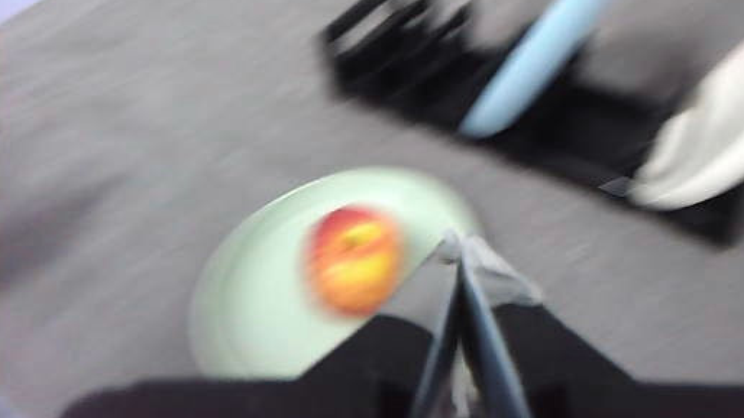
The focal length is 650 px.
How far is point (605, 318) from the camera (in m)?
0.463
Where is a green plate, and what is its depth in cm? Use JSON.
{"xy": [258, 324], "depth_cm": 48.2}
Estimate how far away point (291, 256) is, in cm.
52.4
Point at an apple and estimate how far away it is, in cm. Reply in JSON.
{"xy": [355, 246], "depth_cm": 44.1}
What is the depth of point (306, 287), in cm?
50.2
